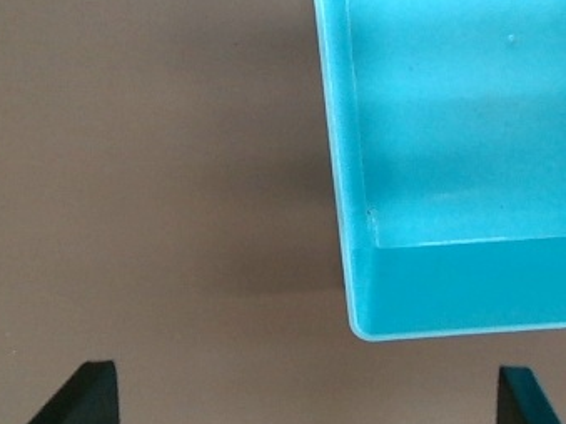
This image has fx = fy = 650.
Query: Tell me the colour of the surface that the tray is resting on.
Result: The surface is brown.
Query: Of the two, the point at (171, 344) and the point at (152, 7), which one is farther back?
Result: the point at (171, 344)
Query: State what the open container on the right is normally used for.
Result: It is normally used for holding or sorting small items.
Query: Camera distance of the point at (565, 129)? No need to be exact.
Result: approx. 0.43m
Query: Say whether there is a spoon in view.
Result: No, there is no spoon in view.
